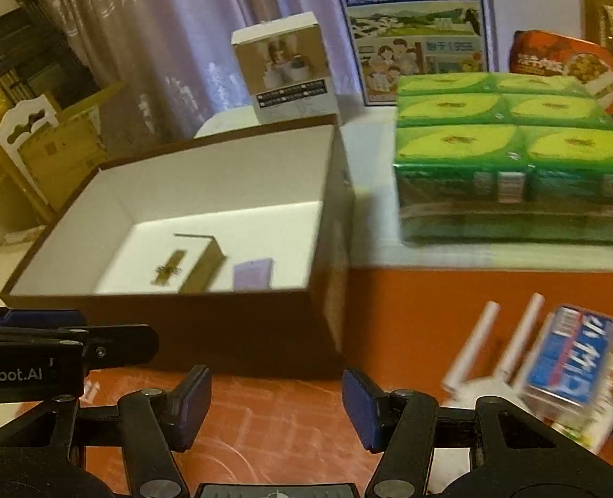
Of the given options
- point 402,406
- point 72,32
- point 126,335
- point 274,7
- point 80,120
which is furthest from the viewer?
point 72,32

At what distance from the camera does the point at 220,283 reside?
0.433 metres

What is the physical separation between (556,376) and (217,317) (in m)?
0.240

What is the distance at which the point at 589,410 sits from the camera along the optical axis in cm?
19.2

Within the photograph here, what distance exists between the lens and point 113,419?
0.078 m

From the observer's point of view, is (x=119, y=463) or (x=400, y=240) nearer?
(x=119, y=463)

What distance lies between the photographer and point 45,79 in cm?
146.1

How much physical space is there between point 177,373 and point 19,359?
285mm

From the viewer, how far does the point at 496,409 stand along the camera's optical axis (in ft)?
0.259

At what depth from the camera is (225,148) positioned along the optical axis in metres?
0.461

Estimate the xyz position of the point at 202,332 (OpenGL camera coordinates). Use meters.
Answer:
(-0.080, -0.064, -0.296)

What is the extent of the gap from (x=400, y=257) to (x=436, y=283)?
0.164 feet

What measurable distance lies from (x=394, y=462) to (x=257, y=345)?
240 mm

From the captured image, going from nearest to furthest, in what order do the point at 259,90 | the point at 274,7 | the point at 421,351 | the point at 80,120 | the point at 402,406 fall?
the point at 402,406 → the point at 421,351 → the point at 259,90 → the point at 80,120 → the point at 274,7

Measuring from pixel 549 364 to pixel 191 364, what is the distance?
0.296 meters

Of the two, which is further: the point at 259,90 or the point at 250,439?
the point at 259,90

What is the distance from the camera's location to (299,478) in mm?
262

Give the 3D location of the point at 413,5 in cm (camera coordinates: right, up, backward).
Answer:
(16.9, 37.3, -51.1)

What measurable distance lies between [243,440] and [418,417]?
0.835ft

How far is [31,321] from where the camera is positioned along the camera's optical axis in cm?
18.0

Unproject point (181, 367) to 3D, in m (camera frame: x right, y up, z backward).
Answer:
(-0.117, -0.110, -0.350)

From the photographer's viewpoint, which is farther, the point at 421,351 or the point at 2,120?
the point at 2,120

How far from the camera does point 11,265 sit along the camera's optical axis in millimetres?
1189
